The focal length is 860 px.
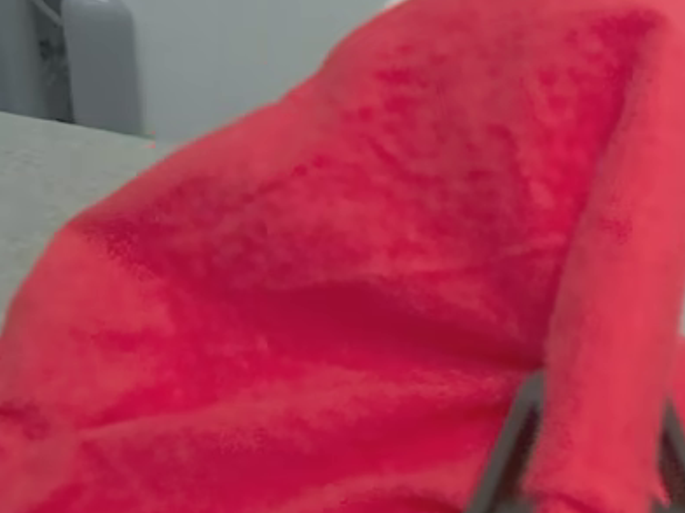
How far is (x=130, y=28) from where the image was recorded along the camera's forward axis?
23.46 inches

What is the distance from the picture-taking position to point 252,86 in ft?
1.980

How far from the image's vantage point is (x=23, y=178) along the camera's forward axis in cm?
26.5

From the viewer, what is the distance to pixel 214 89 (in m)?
0.612

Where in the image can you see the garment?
(271, 426)

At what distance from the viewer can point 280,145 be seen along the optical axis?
14.4 centimetres
